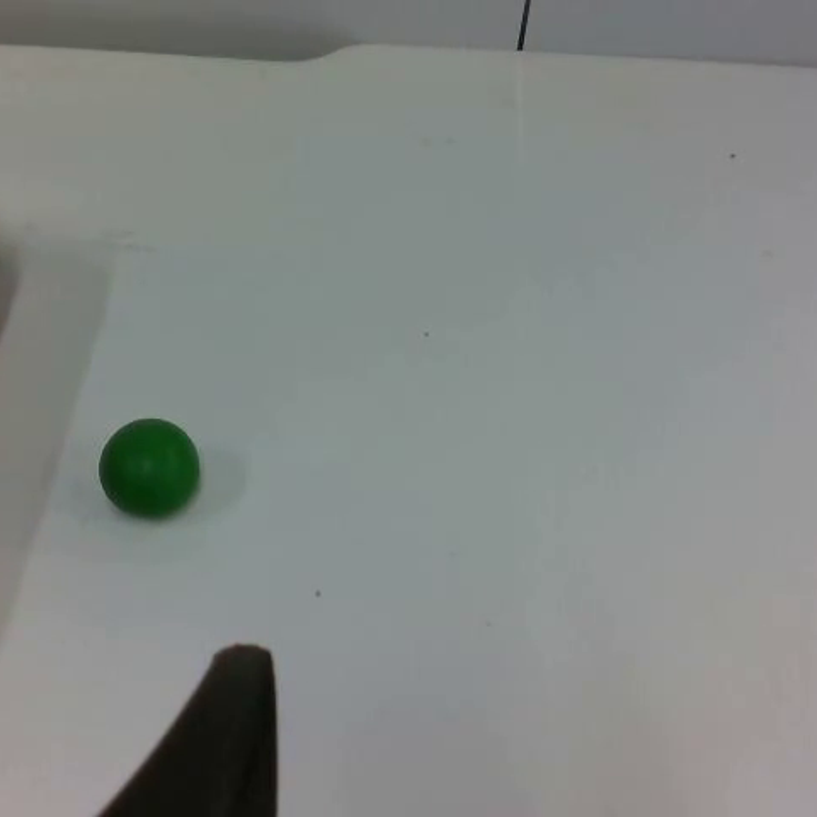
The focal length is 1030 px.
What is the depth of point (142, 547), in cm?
46.5
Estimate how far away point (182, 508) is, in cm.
47.9
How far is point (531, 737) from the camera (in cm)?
40.9
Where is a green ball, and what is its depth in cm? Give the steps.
Pixel: (150, 468)
Endpoints: (99, 468), (199, 468)
Span in the image = 199 - 99 = 100 px
Actual span ≈ 4.4 cm
Distance = focal length · actual span / span in the image = 1030 · 4.4 / 100 = 45.3 cm
